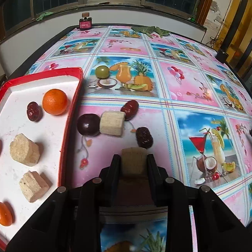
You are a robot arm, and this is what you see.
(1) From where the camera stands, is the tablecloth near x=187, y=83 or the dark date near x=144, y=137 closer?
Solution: The dark date
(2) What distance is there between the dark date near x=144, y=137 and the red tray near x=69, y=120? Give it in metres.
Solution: ~0.085 meters
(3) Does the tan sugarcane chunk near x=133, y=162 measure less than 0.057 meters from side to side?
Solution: Yes
